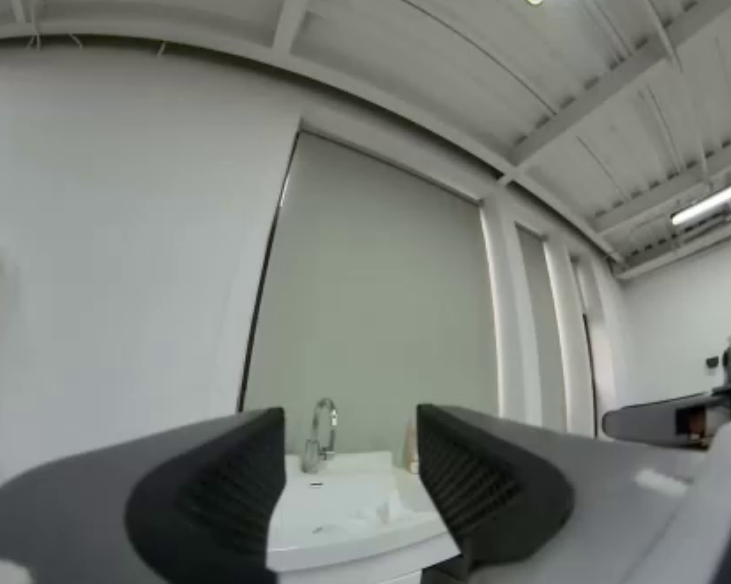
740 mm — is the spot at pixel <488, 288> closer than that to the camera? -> No.
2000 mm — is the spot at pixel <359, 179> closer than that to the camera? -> Yes.
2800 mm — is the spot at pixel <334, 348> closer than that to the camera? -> Yes.
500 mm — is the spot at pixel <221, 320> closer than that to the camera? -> No.
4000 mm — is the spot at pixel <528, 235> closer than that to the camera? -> Yes.
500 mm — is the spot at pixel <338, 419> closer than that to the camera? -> No.
